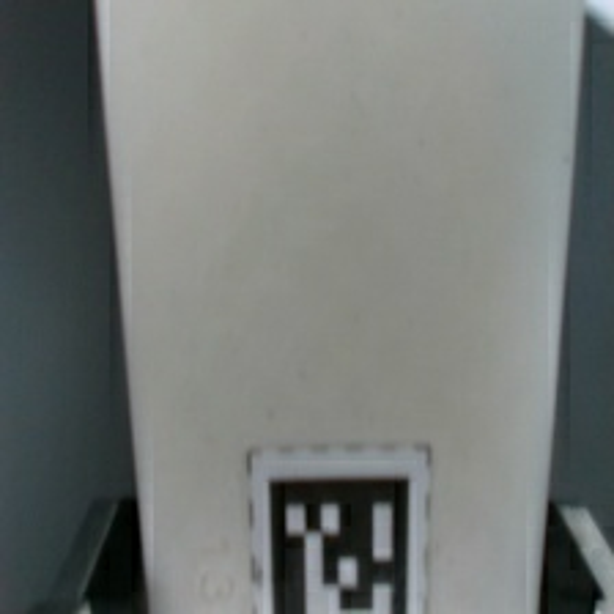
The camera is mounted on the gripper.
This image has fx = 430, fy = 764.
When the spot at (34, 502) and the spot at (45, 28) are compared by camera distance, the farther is the spot at (34, 502).
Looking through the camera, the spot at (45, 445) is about 15.1 centimeters away.
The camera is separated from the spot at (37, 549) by 15.8 centimeters.
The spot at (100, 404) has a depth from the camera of 14.8 centimeters.
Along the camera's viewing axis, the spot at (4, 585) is 16.1 centimeters out.
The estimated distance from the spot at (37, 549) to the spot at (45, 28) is 10.3 centimeters.
